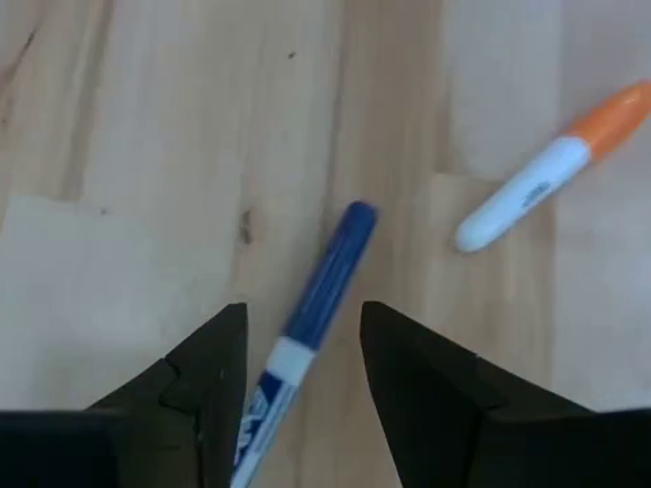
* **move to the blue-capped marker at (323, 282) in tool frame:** Right: 0.5 cm; up: 0.4 cm; forward: 1.7 cm.
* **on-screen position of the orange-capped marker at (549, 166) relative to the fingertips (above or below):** Above.
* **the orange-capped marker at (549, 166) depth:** 13.5 cm.
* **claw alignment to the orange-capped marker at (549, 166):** Right: 7.7 cm; up: 3.3 cm.
